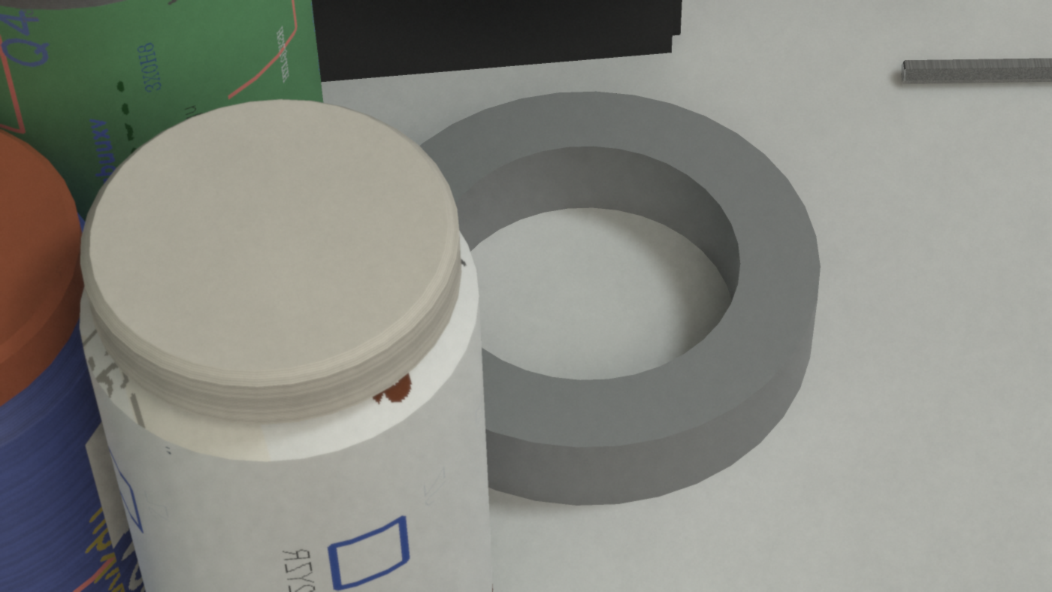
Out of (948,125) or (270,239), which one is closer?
(270,239)

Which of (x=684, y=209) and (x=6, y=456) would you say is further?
(x=684, y=209)

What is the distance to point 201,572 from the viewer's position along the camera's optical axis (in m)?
0.458

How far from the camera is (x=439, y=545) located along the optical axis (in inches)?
18.41

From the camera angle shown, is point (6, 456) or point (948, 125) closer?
point (6, 456)

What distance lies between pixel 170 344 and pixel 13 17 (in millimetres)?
90

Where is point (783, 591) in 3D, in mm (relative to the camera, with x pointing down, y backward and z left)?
(69, -558, -60)

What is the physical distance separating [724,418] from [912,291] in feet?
0.263

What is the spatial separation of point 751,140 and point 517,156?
73mm

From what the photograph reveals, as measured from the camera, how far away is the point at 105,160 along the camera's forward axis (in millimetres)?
497

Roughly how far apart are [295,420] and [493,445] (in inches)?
5.86

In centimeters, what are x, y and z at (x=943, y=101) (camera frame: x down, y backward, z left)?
(-5.4, -65.8, -11.5)

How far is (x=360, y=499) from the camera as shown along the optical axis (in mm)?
438

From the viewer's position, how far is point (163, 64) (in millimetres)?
480

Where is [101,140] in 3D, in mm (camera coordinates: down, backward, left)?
(-32, -492, 87)

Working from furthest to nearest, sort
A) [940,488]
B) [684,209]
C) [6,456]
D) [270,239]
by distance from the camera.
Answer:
1. [684,209]
2. [940,488]
3. [6,456]
4. [270,239]

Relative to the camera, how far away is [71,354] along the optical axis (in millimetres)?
469

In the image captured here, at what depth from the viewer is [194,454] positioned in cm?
42.5

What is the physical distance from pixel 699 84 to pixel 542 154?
0.223 ft

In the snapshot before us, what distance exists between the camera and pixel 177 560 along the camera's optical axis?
18.14 inches

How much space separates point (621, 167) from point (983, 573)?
0.467ft

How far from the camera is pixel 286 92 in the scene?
0.516m

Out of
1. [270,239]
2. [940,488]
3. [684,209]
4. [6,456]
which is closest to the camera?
[270,239]
